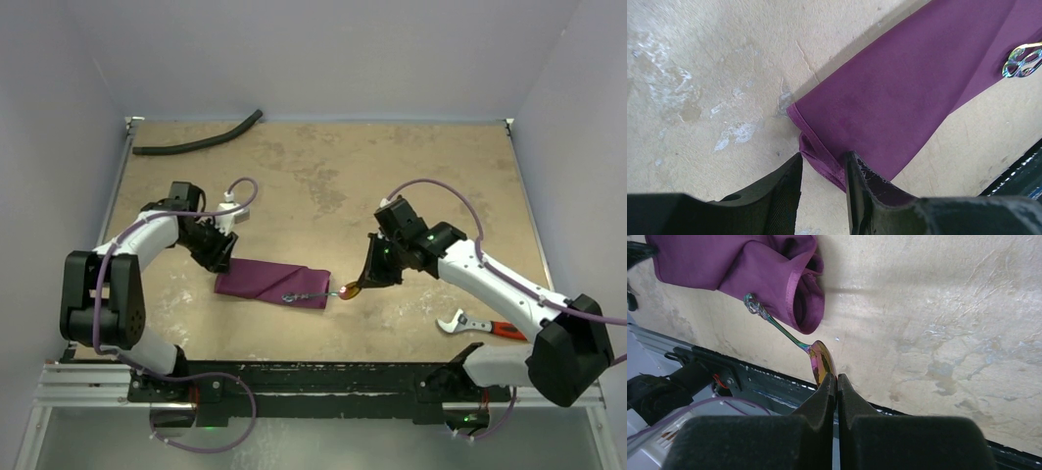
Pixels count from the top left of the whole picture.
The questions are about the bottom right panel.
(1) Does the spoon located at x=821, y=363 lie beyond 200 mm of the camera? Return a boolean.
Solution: False
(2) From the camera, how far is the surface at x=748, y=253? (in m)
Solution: 0.210 m.
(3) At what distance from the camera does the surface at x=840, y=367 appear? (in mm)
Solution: 292 mm.
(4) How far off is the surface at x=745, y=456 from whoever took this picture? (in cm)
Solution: 3.0 cm.
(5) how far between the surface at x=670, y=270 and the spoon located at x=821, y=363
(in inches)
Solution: 11.2 in.
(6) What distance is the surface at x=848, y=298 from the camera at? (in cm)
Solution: 22.6 cm.
